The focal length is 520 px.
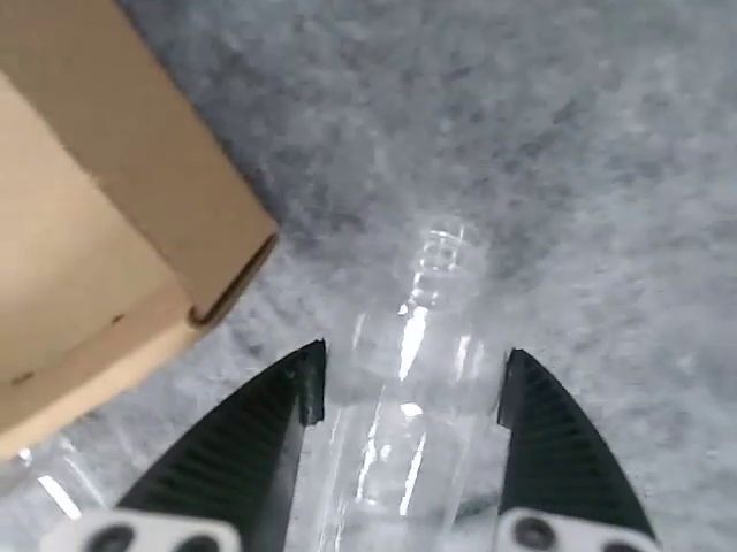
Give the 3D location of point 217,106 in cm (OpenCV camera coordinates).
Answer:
(-4.1, -4.3, 13.1)

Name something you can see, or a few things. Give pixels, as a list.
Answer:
- clear uncapped bottle (396, 460)
- cardboard box (126, 230)

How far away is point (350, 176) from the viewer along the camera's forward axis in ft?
0.443

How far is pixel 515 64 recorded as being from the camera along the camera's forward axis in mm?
124

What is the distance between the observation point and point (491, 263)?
5.57 inches

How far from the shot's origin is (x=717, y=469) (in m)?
0.161

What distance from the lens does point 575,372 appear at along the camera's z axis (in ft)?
0.499

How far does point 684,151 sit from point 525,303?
5.4 centimetres

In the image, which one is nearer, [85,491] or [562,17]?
[562,17]

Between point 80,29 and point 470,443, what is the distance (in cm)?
14.4

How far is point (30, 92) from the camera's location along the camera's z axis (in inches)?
3.08

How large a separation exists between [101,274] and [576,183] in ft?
0.430

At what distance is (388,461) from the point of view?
15.4 cm

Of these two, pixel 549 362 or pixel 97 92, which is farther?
pixel 549 362

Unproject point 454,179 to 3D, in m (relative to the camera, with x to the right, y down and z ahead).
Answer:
(0.019, -0.025, 0.134)

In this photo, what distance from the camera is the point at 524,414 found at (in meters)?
0.105

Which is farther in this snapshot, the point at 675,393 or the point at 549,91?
the point at 675,393

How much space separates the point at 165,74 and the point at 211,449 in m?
0.087
